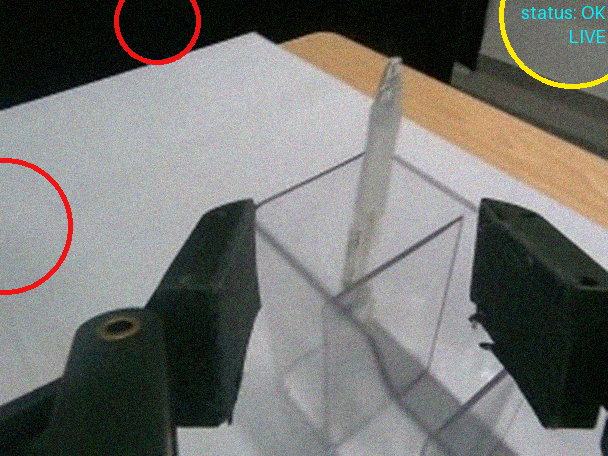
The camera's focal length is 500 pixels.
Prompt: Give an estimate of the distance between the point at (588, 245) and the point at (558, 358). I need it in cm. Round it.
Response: 25 cm

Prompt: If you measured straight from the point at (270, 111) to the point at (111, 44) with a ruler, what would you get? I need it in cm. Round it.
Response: 42 cm

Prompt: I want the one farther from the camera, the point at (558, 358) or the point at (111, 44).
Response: The point at (111, 44)

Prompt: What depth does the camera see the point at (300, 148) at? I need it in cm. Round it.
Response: 37 cm

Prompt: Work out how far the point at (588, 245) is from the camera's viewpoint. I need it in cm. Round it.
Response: 28 cm

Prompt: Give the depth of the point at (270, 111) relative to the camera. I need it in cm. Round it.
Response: 41 cm

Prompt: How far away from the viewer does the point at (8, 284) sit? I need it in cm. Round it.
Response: 28 cm

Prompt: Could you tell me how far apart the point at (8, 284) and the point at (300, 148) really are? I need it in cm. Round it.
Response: 20 cm

